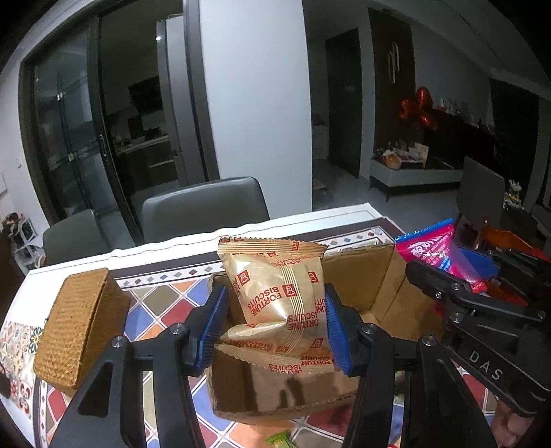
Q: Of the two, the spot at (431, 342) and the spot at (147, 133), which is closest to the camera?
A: The spot at (431, 342).
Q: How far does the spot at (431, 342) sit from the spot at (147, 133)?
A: 147.7 in.
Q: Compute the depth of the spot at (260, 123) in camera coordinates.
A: 43.0 in.
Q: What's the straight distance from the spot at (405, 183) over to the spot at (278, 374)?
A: 93.8 in.
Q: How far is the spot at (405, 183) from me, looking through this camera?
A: 77.4 in.
